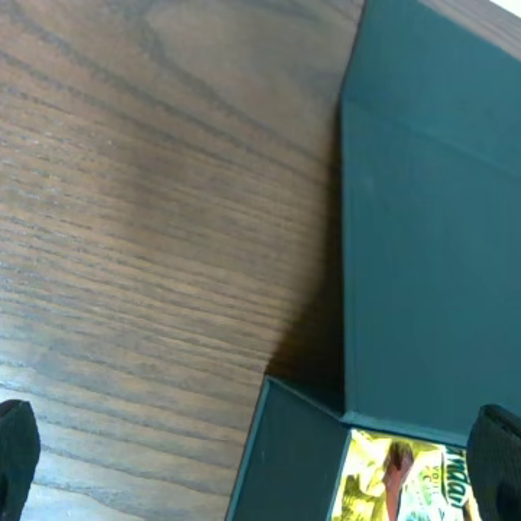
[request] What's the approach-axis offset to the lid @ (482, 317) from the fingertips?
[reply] 13.0 centimetres.
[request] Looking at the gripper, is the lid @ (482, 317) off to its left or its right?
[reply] Right.
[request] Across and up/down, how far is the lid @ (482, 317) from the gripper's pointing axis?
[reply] Right 11.9 centimetres / down 5.8 centimetres.
